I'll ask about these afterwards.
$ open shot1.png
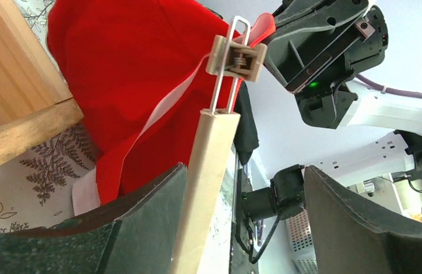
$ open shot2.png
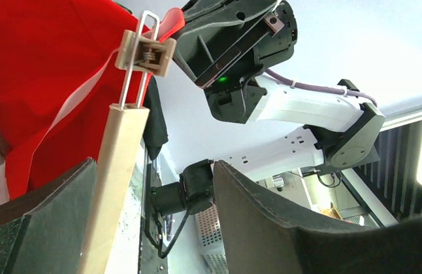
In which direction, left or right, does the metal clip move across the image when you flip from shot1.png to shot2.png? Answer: left
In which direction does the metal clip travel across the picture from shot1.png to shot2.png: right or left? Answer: left
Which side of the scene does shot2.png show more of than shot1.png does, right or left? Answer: right
